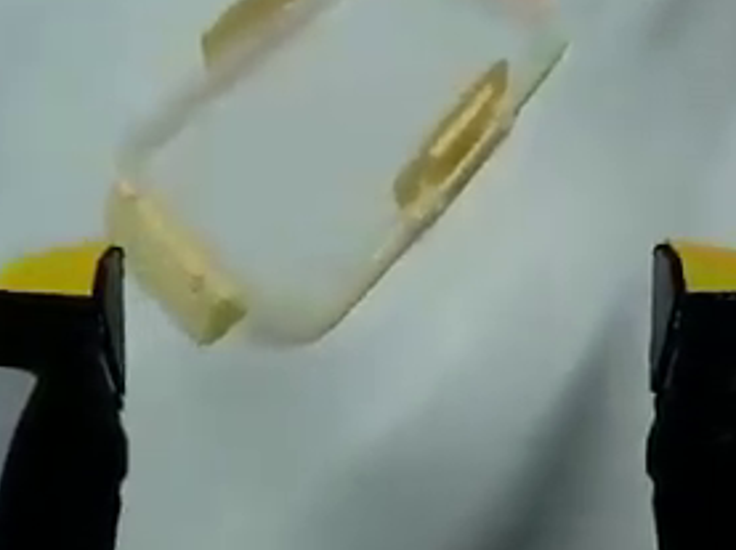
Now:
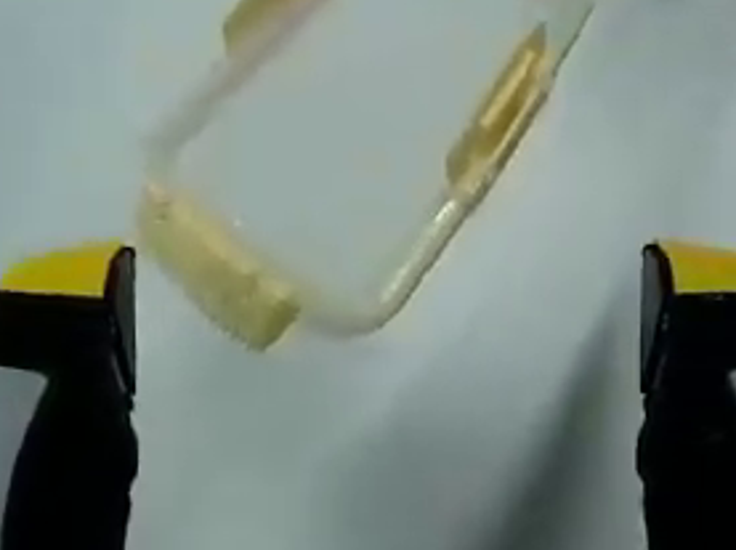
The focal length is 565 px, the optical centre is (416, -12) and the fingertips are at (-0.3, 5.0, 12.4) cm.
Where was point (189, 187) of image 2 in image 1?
[159, 188]
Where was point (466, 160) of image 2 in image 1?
[415, 187]
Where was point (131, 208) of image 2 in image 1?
[102, 204]
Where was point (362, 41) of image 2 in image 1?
[336, 64]
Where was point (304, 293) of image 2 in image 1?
[250, 296]
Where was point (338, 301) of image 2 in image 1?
[283, 308]
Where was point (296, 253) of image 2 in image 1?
[246, 258]
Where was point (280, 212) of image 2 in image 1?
[238, 219]
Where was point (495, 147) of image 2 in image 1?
[446, 176]
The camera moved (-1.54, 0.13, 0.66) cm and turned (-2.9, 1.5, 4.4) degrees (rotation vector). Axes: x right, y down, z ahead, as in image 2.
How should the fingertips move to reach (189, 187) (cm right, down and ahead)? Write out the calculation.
In image 1: (159, 188)
Lens distortion: too large to triangulate
Estimated depth ~ 18.5 cm
Right of the camera ~ -8.2 cm
Down from the camera ~ 7.2 cm
Offset = (right, down, depth) - fingertips = (-8.2, 7.2, 18.5) - (-0.3, 5.0, 12.4) = (-7.9, 2.2, 6.1) cm
Between the fingers? no
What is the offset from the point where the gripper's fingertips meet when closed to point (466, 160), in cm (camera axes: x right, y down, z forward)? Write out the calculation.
In image 1: (415, 187)
Lens distortion: small
Corrected for the turn = (415, 187) rotated by (2.9, -1.5, -4.4) degrees = (414, 155)
Disparity in x = 414 - 466 = -52 px
Pixels from centre = 414 - 416 = -2 px
Depth = (focal length * move right - pixels from centre * move ahead) / disparity = (565 * (-1.54) - (-2) * 0.66) / (-52) = (-870.1 - (-1.32)) / (-52) = -868.78 / (-52) = 16.7 cm
Right of the camera ~ 1.5 cm
Down from the camera ~ 5.3 cm
Offset = (right, down, depth) - fingertips = (1.5, 5.3, 16.7) - (-0.3, 5.0, 12.4) = (1.8, 0.3, 4.3) cm
Between the fingers? no
